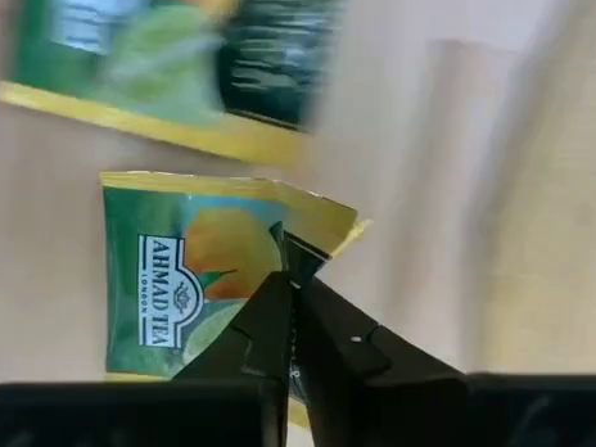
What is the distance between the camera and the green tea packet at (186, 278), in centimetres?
10.7 centimetres
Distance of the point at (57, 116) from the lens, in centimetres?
9.8 centimetres
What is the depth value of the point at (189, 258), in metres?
0.107 metres
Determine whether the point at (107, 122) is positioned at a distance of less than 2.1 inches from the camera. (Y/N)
N
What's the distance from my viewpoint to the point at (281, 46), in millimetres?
106 millimetres
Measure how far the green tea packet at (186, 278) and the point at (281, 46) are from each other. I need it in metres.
0.064 metres
